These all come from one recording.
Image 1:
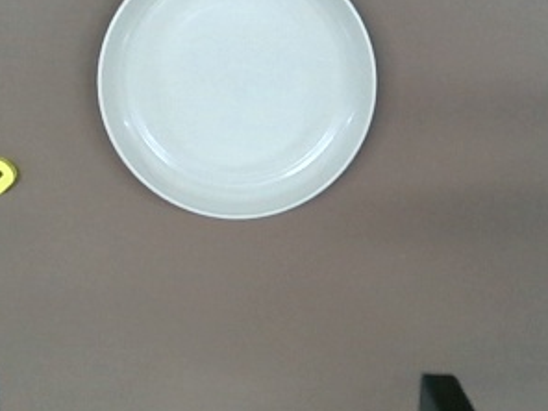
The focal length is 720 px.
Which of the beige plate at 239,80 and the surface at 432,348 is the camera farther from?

surface at 432,348

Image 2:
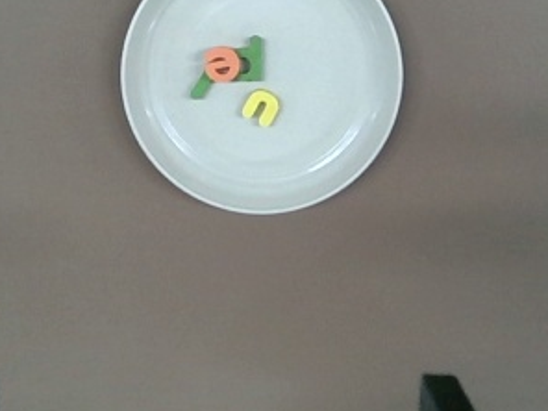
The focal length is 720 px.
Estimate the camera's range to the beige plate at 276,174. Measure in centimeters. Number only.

54.0

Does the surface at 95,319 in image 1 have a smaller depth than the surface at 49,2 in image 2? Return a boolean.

False

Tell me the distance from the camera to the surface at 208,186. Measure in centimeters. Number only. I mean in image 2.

53.4

